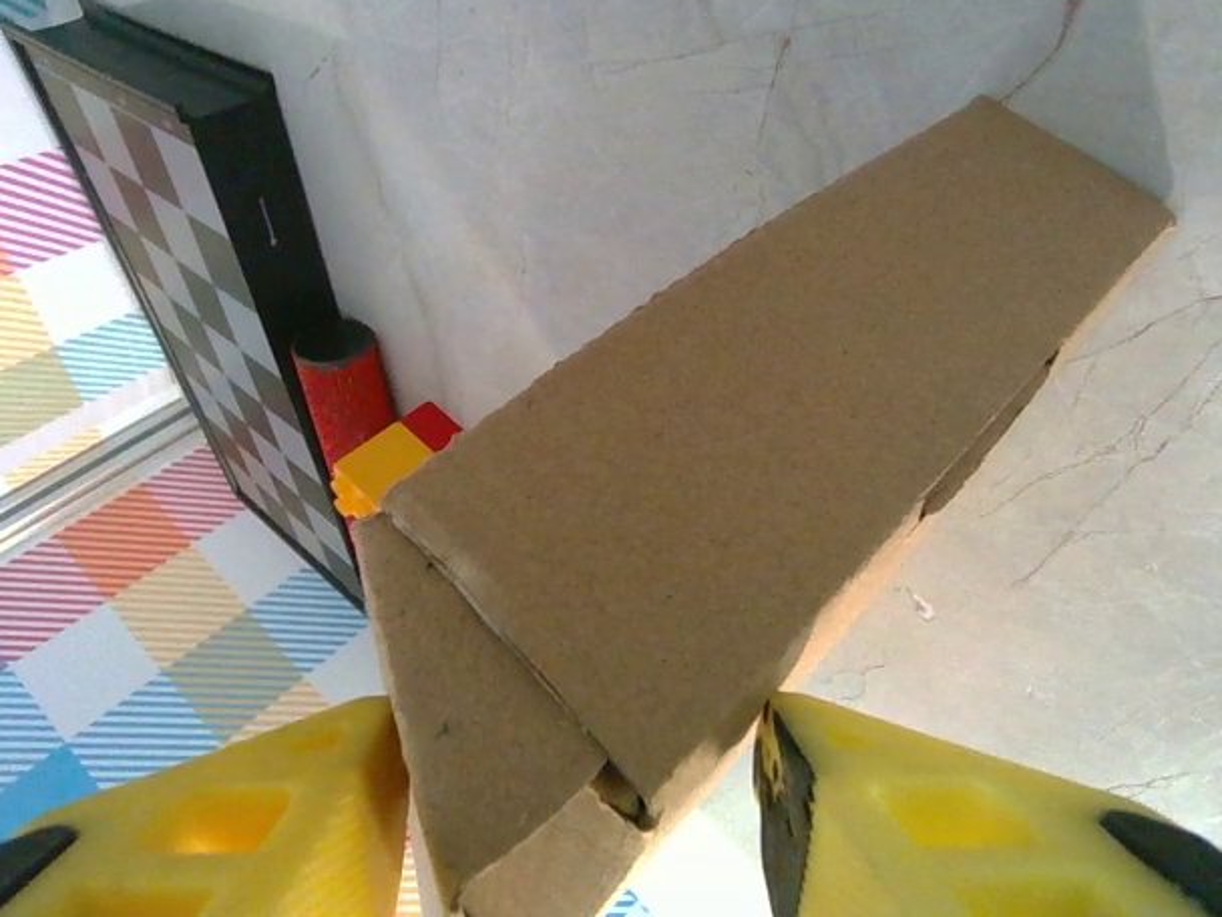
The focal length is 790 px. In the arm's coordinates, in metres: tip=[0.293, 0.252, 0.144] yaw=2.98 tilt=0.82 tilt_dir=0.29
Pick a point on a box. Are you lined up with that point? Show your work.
Box: at (738, 477)
Going straight down, the gripper lands at: (1026, 275)
Error right in the picture ≈ -0.001 m
Error up in the picture ≈ 0.023 m (measured in the arm's xy plane; from this camera angle, the point appears below the landing spot)
Picture right, in the arm's axes = (cos(yaw), sin(yaw)) = (cos(2.98), sin(2.98)) = (-0.987, 0.161)
Picture up, in the arm's axes = (-sin(yaw), cos(yaw)) = (-0.161, -0.987)
Move = error right × picture right + error up × picture up = -0.001 × (-0.987, 0.161) + 0.023 × (-0.161, -0.987) = (-0.003, -0.023) m
New position = tip + move = (0.293, 0.252) + (-0.003, -0.023) = (0.290, 0.229) m
Length of the move = √((-0.003)² + (-0.023)²) = 0.023 m
Lined up (within 0.02 m)? 0.023 ≥ 0.02, so no
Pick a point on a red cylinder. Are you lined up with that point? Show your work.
Red cylinder: at (342, 385)
Going straight down, the gripper lands at: (1026, 275)
Error right in the picture ≈ -0.250 m
Error up in the picture ≈ -0.154 m
Picture right, in the arm's axes = (cos(yaw), sin(yaw)) = (cos(2.98), sin(2.98)) = (-0.987, 0.161)
Picture up, in the arm's axes = (-sin(yaw), cos(yaw)) = (-0.161, -0.987)
Move = error right × picture right + error up × picture up = -0.250 × (-0.987, 0.161) + (-0.154) × (-0.161, -0.987) = (0.272, 0.112) m
New position = tip + move = (0.293, 0.252) + (0.272, 0.112) = (0.565, 0.364) m
Length of the move = √(0.272² + 0.112²) = 0.294 m
Lined up (within 0.02 m)? 0.294 ≥ 0.02, so no
